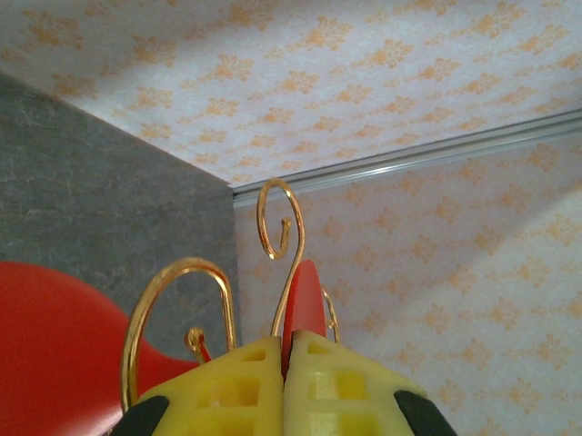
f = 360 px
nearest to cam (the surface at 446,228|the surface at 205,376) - The surface at 205,376.
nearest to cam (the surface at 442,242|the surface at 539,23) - The surface at 539,23.
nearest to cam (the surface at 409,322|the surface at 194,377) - The surface at 194,377.
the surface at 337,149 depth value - 0.738 metres.
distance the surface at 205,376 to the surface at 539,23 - 0.548 metres.
